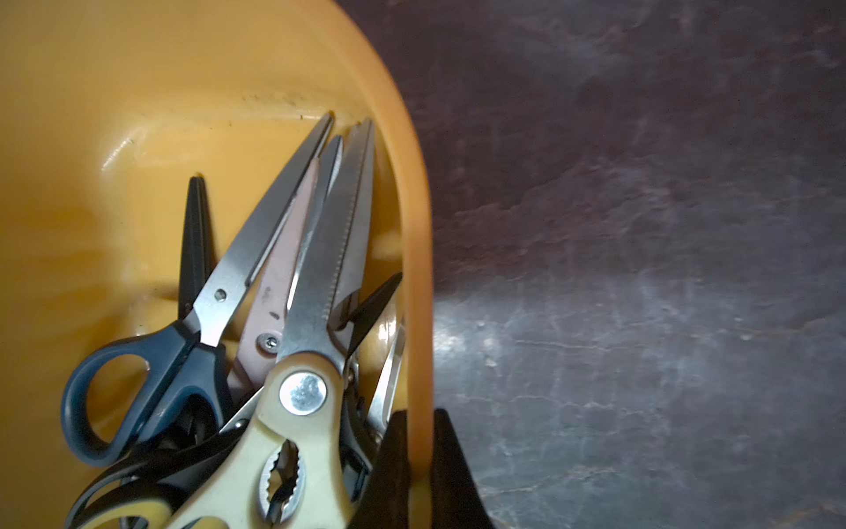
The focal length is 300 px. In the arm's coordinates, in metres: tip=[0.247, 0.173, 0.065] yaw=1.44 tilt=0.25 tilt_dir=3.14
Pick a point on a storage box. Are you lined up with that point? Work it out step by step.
Storage box: at (138, 82)
Where the gripper would land: (419, 430)
Gap right in the image ≈ -0.114 m
Gap up in the image ≈ 0.110 m
Image right, in the arm's axes = (cos(yaw), sin(yaw)) = (cos(1.44), sin(1.44)) = (0.130, 0.991)
Image up, in the arm's axes = (-sin(yaw), cos(yaw)) = (-0.991, 0.130)
Move = gap right × image right + gap up × image up = -0.114 × (0.130, 0.991) + 0.110 × (-0.991, 0.130) = (-0.124, -0.099) m
Goal = tip + move = (0.247, 0.173) + (-0.124, -0.099) = (0.123, 0.074) m
Length of the move = √((-0.124)² + (-0.099)²) = 0.159 m
Lined up (within 0.02 m)? 0.159 ≥ 0.02, so no
